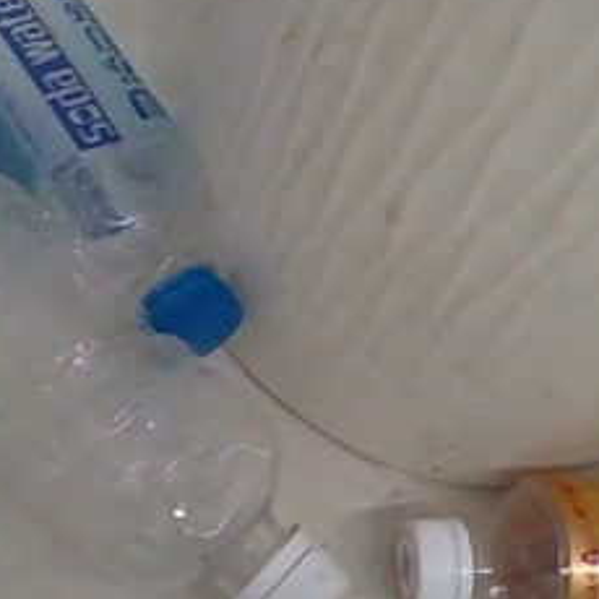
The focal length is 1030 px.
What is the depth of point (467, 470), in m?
0.350
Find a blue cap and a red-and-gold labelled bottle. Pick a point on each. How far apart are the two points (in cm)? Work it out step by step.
Blue cap: pixel (194, 306), depth ≈ 32.3 cm
Red-and-gold labelled bottle: pixel (597, 566), depth ≈ 30.1 cm
Difference across the image ≈ 14.3 cm
Depth difference = 32.3 − 30.1 = 2.2 cm
Distance = √(difference across the image² + depth difference²) = √(14.3² + 2.2²) = 14.5 cm
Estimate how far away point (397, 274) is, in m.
0.286
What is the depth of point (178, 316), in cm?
32.2
